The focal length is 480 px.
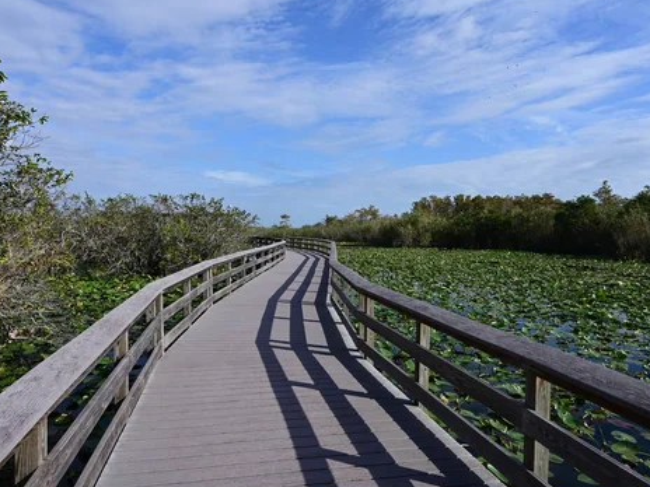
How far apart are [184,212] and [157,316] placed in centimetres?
1009

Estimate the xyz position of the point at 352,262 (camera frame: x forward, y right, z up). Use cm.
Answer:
(1783, 100, -71)

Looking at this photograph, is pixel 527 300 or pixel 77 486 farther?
pixel 527 300

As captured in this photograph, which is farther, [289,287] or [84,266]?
[84,266]

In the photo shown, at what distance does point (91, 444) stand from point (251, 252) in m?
7.30

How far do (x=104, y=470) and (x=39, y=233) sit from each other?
208 inches

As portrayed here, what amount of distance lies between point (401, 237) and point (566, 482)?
31605 mm

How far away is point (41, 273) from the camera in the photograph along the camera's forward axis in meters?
7.16

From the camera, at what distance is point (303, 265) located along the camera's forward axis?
17.0 meters

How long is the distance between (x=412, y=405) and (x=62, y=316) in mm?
6299

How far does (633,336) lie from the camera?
7.03m

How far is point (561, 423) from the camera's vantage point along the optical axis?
4148 mm

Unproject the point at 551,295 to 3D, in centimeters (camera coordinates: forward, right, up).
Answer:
(1054, 484, -113)

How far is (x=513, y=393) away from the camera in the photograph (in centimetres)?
485

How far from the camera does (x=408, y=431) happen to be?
10.4 ft

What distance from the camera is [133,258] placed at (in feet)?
44.2

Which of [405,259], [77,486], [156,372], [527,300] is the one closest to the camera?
[77,486]

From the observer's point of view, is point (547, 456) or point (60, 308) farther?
point (60, 308)

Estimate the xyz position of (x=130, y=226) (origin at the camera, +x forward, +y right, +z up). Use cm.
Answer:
(1332, -556, 50)

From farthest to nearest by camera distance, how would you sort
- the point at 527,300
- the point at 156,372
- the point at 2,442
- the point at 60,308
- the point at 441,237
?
the point at 441,237 → the point at 527,300 → the point at 60,308 → the point at 156,372 → the point at 2,442

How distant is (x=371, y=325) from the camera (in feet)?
15.1

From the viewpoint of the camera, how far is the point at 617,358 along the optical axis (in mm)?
5908

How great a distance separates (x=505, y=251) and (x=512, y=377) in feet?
77.5
